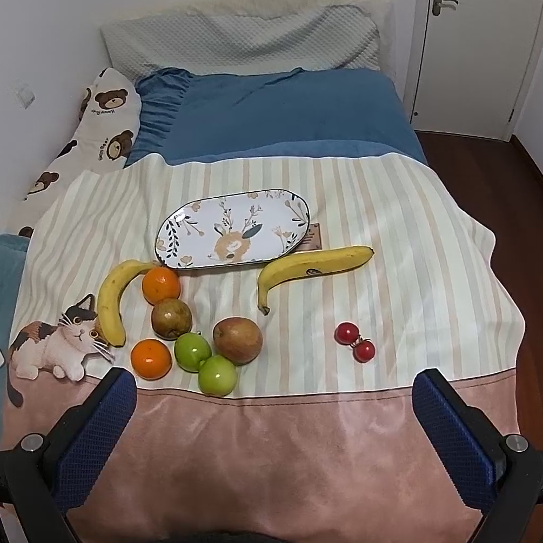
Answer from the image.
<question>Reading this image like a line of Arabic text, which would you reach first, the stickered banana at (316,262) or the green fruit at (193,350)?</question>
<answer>the stickered banana</answer>
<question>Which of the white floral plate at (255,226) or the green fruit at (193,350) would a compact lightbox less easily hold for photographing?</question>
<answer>the white floral plate</answer>
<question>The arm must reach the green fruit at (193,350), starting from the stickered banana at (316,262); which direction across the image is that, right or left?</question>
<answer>left</answer>
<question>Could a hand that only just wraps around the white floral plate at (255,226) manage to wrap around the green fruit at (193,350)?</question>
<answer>yes</answer>
